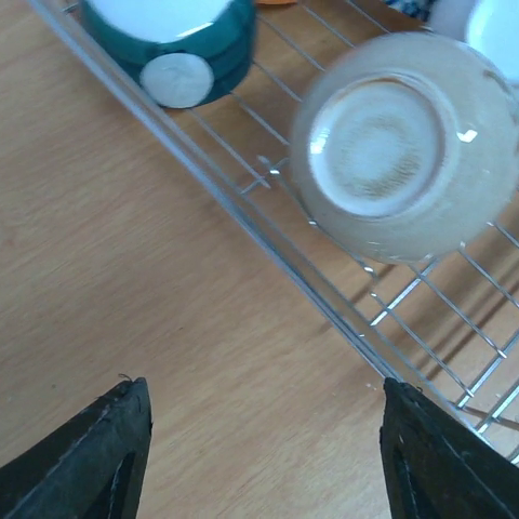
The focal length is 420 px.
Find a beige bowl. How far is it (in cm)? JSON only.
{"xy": [408, 134], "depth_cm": 16.4}
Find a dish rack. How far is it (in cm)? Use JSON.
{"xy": [422, 323], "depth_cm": 26.6}
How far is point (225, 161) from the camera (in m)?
0.295
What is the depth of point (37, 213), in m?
0.279
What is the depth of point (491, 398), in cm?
25.4
